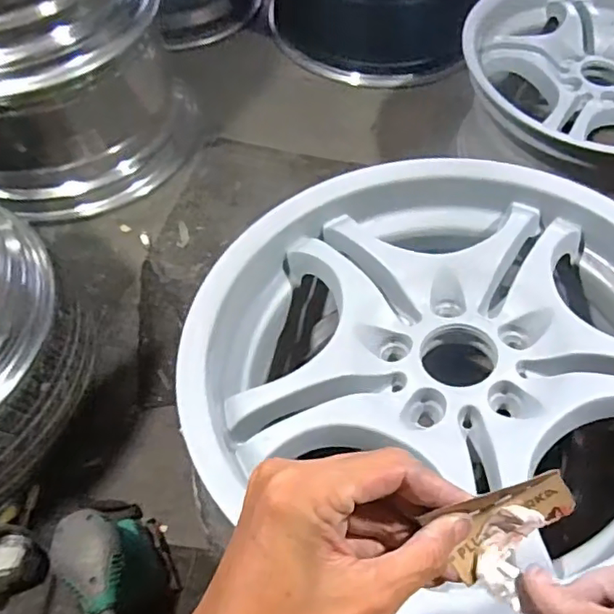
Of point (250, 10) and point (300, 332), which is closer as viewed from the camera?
point (300, 332)

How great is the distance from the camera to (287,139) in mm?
1169

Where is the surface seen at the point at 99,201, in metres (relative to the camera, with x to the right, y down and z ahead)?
(-0.362, -0.177, 1.216)

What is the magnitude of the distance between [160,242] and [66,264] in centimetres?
14.9

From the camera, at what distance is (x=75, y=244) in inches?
43.94

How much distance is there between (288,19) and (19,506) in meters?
1.118

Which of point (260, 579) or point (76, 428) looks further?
point (76, 428)

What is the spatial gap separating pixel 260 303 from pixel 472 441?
0.810 ft

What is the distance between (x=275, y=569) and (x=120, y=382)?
0.776 m

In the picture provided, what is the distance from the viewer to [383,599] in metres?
0.215

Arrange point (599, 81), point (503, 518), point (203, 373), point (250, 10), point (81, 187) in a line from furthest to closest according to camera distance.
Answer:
point (250, 10) > point (81, 187) > point (599, 81) > point (203, 373) > point (503, 518)

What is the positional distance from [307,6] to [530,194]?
0.967 m

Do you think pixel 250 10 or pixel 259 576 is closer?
pixel 259 576

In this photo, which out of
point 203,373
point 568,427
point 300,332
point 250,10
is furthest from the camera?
point 250,10

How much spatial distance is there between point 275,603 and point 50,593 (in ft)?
2.282

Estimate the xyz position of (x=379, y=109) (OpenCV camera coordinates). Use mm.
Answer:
(161, -387, 1241)

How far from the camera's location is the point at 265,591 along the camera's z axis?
207mm

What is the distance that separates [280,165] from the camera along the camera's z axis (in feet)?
3.803

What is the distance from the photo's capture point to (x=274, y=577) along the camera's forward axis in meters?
0.208

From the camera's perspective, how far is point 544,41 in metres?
0.972

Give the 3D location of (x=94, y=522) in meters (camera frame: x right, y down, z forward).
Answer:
(-0.235, 0.251, 0.691)

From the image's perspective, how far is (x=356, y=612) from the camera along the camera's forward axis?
0.210 metres

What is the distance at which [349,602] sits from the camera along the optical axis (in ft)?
0.693
